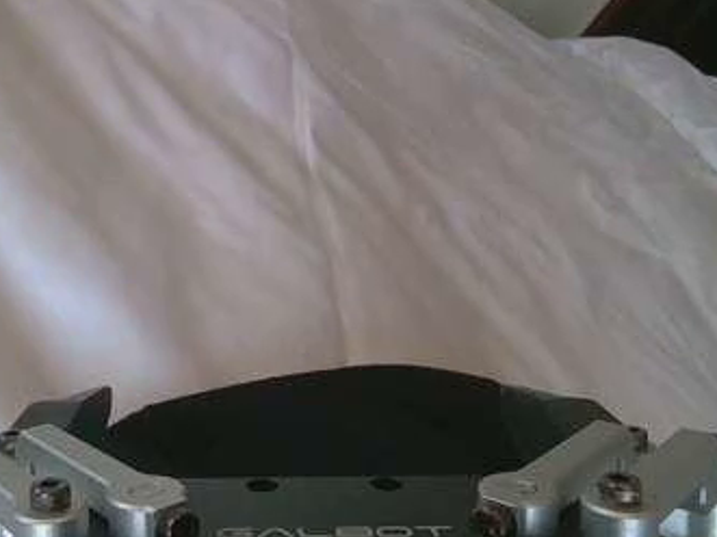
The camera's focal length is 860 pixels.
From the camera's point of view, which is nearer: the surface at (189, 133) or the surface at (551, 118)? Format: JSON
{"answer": "surface at (189, 133)"}
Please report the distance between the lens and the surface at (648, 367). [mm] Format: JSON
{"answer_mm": 553}
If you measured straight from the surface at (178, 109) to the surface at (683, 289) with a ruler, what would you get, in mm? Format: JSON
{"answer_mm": 465}
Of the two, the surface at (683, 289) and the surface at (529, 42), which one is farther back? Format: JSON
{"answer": "surface at (529, 42)"}
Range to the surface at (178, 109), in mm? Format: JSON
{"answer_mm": 429}
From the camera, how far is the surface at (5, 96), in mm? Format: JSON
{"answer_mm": 348}
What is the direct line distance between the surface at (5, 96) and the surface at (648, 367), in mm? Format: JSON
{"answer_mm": 409}
